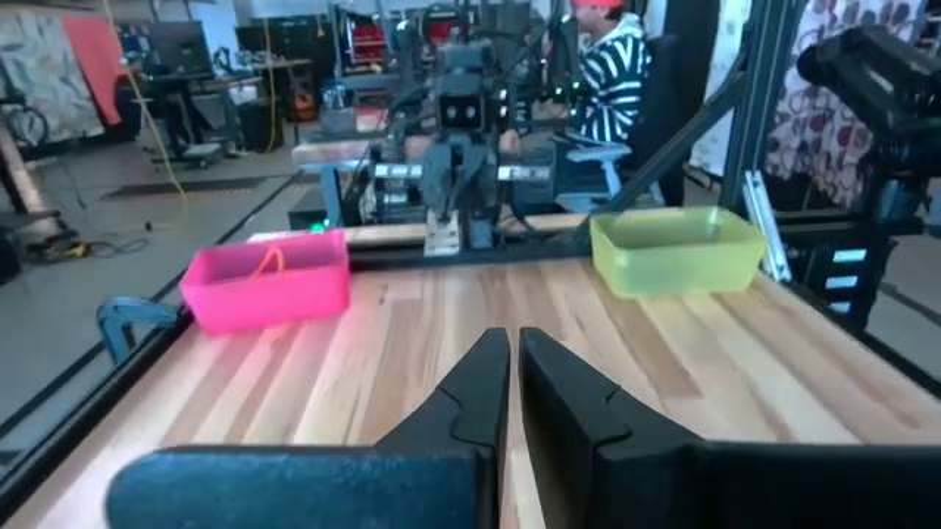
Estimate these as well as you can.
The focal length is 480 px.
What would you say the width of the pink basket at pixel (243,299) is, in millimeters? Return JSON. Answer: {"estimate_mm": 178}
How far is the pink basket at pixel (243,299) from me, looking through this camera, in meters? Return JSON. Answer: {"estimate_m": 0.533}
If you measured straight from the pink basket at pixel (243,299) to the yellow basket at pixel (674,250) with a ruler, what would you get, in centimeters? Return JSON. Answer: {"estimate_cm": 49.0}
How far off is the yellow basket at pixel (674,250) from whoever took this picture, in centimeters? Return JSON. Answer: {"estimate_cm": 54.1}
